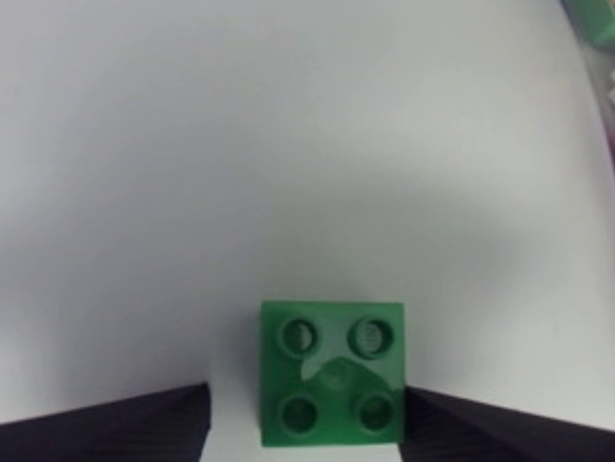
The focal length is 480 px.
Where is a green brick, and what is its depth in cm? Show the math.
Pixel: (331, 371)
Opposite edges: (332, 301), (332, 446)
Size in pixels = 446 - 301 = 145 px
Physical size: about 3.2 cm
Distance from the camera = focal length * physical size / size in pixels = 480 * 3.2 / 145 = 10.6 cm
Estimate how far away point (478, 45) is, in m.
0.143
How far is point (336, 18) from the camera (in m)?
0.138
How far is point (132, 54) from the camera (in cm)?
12.8
